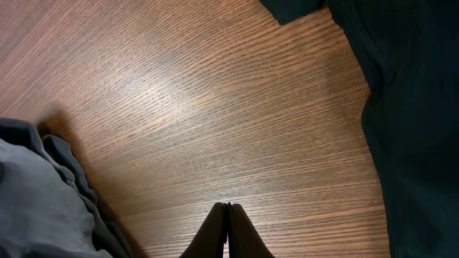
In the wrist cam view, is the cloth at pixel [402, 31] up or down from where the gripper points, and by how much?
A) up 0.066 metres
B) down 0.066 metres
A
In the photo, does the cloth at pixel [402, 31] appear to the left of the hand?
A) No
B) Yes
A
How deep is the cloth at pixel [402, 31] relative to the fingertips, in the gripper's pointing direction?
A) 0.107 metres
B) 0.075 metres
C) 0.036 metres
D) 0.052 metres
B
